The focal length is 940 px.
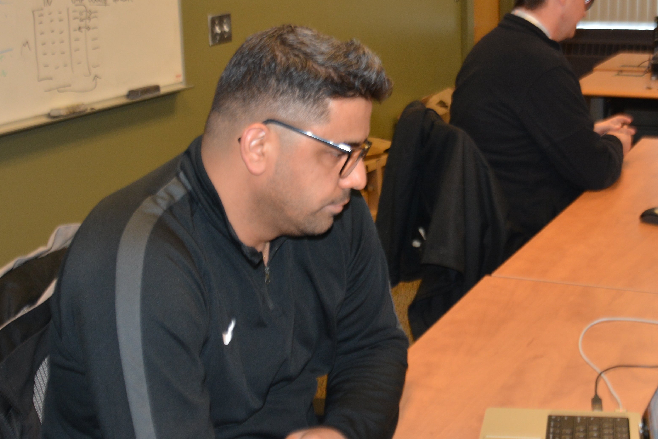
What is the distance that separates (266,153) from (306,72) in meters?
0.12

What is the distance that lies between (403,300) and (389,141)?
1.40 m

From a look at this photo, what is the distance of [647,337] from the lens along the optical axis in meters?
1.60

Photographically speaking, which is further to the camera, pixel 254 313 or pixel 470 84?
pixel 470 84

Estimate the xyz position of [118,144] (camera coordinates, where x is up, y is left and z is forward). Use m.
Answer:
(0.25, 0.71, 3.23)

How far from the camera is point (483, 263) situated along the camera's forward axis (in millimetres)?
2325

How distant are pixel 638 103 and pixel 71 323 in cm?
374

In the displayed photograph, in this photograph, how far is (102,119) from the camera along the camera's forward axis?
3.14 meters

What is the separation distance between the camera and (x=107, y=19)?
3006mm

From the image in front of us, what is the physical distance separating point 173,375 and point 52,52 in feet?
6.35

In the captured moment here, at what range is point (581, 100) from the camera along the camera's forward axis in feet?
8.75

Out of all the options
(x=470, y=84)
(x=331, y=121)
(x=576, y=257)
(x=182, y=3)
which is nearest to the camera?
(x=331, y=121)

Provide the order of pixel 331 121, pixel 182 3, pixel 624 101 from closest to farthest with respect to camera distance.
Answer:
pixel 331 121 < pixel 182 3 < pixel 624 101

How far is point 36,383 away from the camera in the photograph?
129 cm

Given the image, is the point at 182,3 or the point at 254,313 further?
the point at 182,3

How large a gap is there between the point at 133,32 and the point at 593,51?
4.67m

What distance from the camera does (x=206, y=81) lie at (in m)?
3.60

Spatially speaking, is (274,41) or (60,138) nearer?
(274,41)

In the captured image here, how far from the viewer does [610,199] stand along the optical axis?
100 inches

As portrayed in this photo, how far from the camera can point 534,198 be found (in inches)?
109

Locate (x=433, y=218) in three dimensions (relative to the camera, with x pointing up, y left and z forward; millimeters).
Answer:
(4, -251, 2237)

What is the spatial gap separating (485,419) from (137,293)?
0.53 metres

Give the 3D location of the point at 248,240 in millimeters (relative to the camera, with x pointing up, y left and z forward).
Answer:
(-28, 109, 1312)
